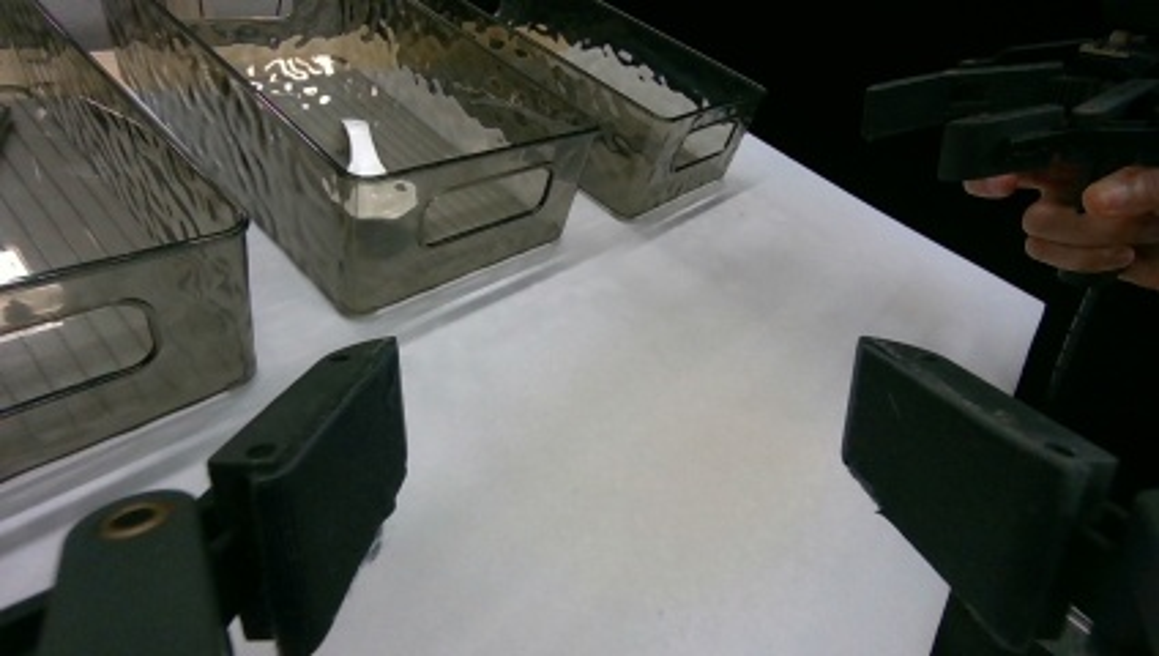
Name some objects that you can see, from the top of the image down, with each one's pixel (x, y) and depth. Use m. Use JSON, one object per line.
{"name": "gray transparent plastic bin", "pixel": [673, 118], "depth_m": 0.360}
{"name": "gray transparent plastic bin", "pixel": [389, 154], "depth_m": 0.382}
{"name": "white plastic object", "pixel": [373, 198], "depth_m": 0.234}
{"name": "gray transparent plastic bin", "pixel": [124, 282], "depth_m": 0.171}

